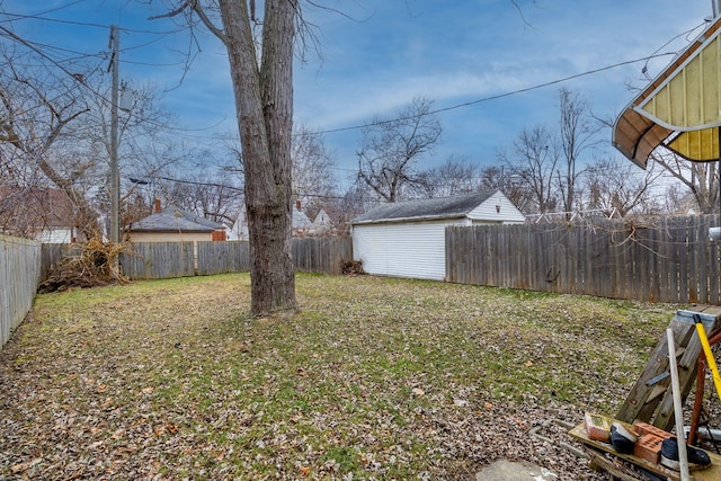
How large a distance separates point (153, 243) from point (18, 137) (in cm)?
859

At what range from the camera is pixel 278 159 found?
16.6 feet

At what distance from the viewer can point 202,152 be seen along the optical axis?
20188 millimetres

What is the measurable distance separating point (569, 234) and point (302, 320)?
6415mm

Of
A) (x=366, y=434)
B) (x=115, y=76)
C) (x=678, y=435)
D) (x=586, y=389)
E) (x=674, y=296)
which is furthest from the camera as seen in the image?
(x=115, y=76)

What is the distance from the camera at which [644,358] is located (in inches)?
148

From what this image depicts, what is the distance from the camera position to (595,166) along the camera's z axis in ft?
66.5

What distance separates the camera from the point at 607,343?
4348 mm

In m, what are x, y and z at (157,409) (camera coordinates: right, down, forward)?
(-1.65, 1.38, 2.77)

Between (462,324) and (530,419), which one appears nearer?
(530,419)

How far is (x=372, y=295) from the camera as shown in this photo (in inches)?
311

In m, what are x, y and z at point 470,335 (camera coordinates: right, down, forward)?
(1.47, 1.27, 4.55)

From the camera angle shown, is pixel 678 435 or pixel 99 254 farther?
pixel 99 254

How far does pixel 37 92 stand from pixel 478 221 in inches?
398

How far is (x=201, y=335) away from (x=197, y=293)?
439 centimetres

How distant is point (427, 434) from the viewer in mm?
2396

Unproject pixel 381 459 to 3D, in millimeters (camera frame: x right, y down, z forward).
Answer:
(131, 1377, 2141)

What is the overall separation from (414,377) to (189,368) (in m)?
2.31

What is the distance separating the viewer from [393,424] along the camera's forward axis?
8.27ft

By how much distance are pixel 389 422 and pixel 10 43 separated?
4.90 meters

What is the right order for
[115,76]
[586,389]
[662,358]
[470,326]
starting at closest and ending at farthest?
[662,358] < [586,389] < [470,326] < [115,76]

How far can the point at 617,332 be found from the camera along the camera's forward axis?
187 inches

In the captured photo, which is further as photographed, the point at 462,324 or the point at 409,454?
the point at 462,324
